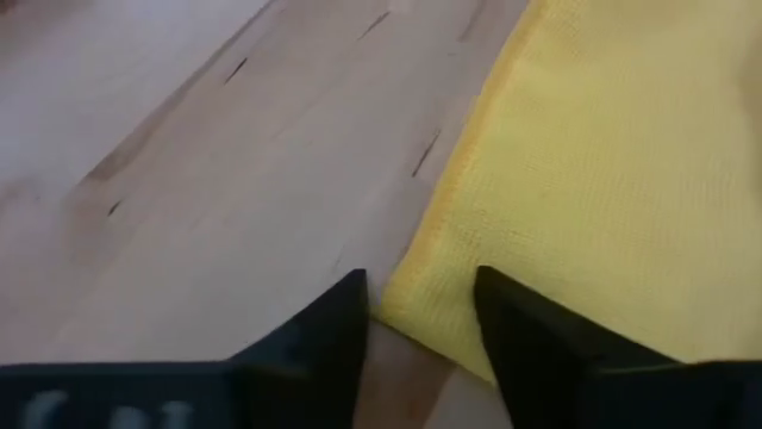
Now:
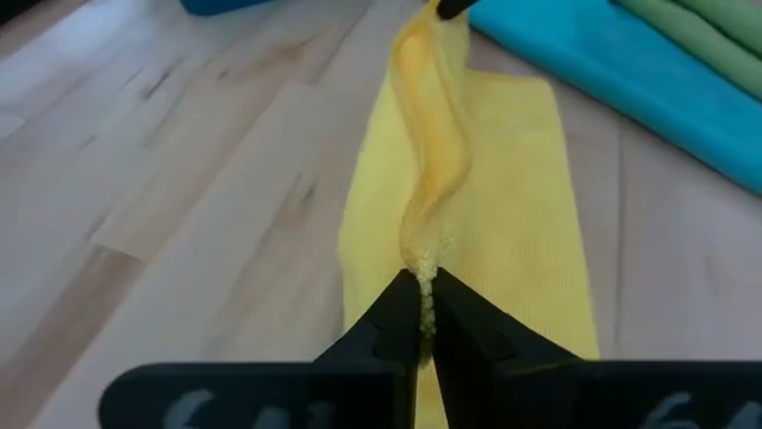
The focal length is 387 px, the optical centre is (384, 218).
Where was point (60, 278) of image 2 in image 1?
[386, 209]
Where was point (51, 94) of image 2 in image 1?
out of view
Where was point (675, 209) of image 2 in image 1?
out of view
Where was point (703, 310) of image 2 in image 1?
out of view
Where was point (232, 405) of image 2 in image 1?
on the gripper
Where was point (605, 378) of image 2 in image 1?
on the gripper
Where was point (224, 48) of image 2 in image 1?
out of view
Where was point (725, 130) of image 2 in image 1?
out of view
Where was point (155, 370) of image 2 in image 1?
on the gripper
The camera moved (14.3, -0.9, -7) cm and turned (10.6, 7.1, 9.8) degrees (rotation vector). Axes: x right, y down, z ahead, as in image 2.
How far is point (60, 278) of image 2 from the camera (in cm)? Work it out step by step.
In image 1: (386, 209)
Lens distortion: small
Without the rotation = (386, 209) rotated by (-10.6, -7.1, -9.8) degrees = (342, 285)
Shift in x = 342 − 60 = 282 px
Pixels from centre = 342 − 384 = -42 px
Depth = (focal length × move right − pixels from centre × move ahead) / shift = (387 × 14.3 − (-42) × (-7)) / 282 = (5534.1 − 294) / 282 = 5240.1 / 282 = 18.6 cm
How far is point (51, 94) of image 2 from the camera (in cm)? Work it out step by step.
In image 1: out of view, so can't triangulate
Depth by eye ≈ 25.1 cm
